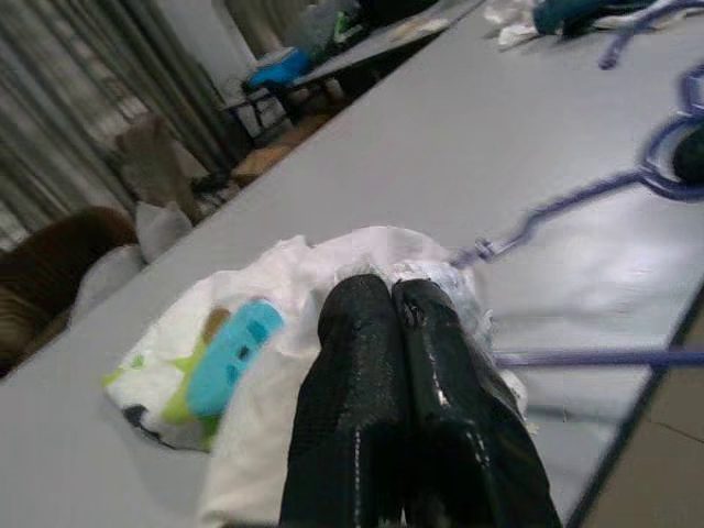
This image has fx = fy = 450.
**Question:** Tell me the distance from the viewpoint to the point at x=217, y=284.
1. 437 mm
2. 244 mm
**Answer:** 1.

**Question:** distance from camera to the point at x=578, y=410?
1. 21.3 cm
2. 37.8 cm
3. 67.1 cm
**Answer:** 1.

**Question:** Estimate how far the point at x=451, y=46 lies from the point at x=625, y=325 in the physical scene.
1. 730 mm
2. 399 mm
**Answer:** 1.

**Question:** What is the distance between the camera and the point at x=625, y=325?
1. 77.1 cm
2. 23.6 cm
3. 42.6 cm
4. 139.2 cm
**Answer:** 2.

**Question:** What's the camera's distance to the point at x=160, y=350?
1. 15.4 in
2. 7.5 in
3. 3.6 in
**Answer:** 1.

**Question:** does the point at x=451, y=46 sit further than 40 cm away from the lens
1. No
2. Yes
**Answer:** 2.

